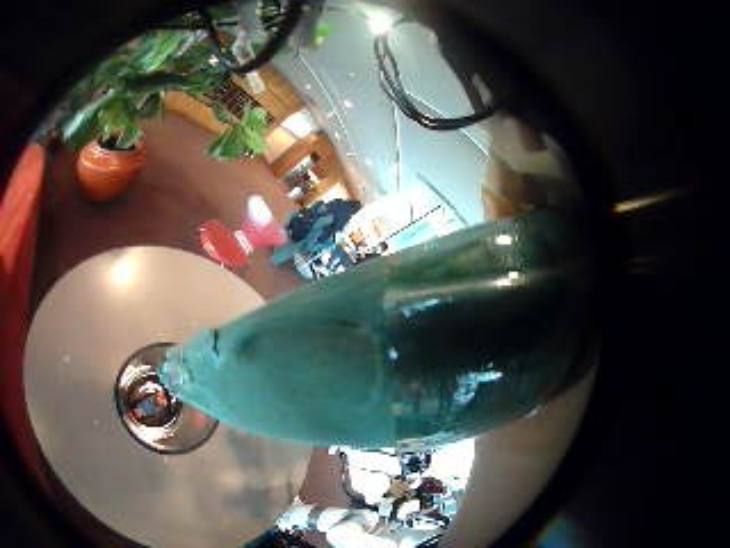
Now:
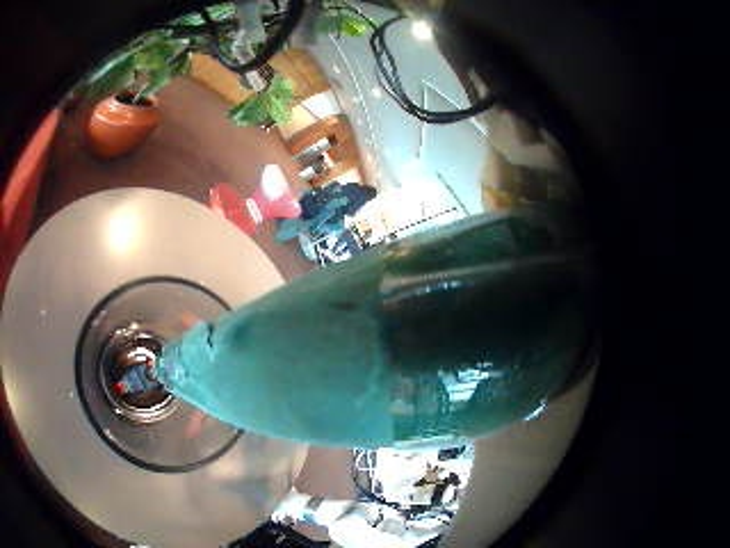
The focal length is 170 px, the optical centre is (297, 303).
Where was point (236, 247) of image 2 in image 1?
[223, 287]
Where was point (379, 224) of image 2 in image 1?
[372, 232]
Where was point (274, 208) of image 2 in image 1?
[264, 236]
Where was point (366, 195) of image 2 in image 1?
[350, 209]
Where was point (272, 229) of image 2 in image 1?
[266, 254]
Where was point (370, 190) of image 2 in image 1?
[355, 203]
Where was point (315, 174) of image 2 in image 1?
[302, 194]
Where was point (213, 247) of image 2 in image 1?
[202, 291]
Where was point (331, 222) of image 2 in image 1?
[322, 240]
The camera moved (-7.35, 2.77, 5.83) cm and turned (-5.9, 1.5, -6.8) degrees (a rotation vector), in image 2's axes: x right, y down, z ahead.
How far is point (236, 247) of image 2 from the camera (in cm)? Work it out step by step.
In image 1: (223, 287)
Lens distortion: small
Without the rotation = (223, 287) rotated by (5.9, -1.5, 6.8) degrees = (220, 260)
Parallax in x = 220 - 236 = -16 px
Pixels from centre = 220 - 297 = -77 px
Depth = (focal length * move right - pixels from centre * move ahead) / parallax = (170 * (-7.35) - (-77) * 5.83) / (-16) = (-1249.5 - (-448.91)) / (-16) = -800.59 / (-16) = 50.0 cm
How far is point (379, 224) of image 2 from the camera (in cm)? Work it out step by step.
In image 1: (372, 232)
Lens distortion: too large to triangulate
Estimated depth ≈ 427.1 cm
